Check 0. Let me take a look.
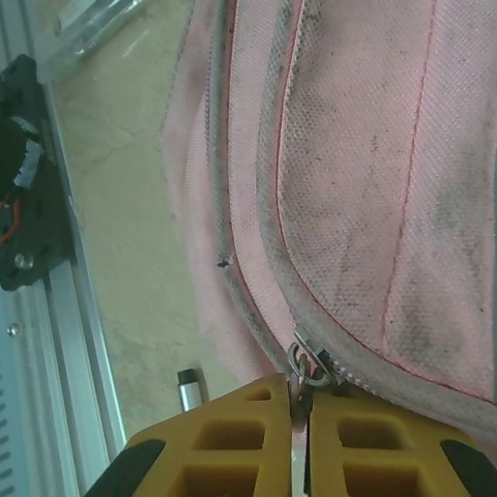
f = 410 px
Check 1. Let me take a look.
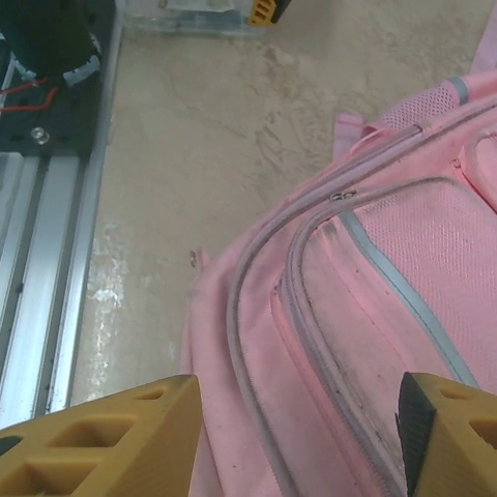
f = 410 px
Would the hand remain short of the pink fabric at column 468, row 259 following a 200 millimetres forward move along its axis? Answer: No.
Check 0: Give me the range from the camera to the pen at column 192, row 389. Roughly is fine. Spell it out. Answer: Two hundred seventeen millimetres.
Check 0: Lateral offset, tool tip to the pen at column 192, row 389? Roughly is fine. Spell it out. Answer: Left fifty-nine millimetres.
